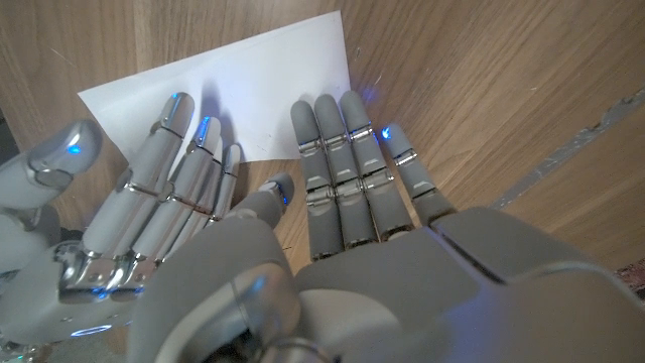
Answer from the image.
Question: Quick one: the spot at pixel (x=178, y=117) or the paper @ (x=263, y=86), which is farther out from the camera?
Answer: The paper @ (x=263, y=86), it's more distant.

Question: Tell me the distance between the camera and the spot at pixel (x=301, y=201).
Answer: 25.2 cm or so.

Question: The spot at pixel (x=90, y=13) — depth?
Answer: 14.8 cm.

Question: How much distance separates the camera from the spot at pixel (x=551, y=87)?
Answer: Around 17.2 cm.

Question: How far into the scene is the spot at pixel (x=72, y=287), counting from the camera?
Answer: It's 11.8 cm away.

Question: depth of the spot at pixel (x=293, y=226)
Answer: 27.7 cm from the camera.

